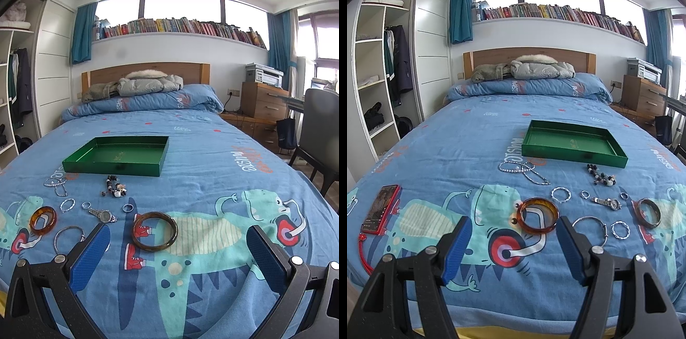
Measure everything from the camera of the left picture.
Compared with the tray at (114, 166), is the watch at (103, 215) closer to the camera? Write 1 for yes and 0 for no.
1
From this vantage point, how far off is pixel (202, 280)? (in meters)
0.173 m
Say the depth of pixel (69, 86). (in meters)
1.603 m
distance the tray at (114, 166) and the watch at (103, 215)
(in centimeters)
14.7 cm
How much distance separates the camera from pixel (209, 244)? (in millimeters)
220 mm
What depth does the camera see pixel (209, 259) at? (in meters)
0.199 m
